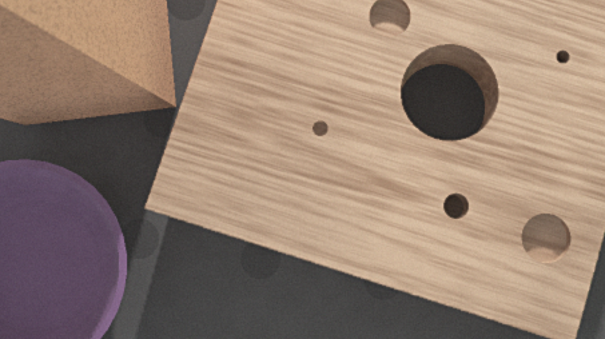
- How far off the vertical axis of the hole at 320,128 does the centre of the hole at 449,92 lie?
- About 52 mm
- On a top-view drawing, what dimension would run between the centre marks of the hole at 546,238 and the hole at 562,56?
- About 71 mm
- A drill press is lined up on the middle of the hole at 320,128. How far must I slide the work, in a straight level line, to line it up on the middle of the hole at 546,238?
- About 96 mm
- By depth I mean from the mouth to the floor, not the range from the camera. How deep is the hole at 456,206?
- About 19 mm
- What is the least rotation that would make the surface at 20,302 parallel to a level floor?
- About 0 deg
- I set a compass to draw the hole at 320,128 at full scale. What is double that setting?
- About 6 mm
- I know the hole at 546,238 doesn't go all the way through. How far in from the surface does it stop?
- About 7 mm
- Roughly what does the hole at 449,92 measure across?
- About 38 mm
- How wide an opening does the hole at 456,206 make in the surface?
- About 10 mm
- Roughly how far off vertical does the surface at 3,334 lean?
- About 48 deg
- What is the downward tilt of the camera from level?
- About 83 deg
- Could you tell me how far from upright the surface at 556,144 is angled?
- About 90 deg
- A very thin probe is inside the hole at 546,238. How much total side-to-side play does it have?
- About 19 mm
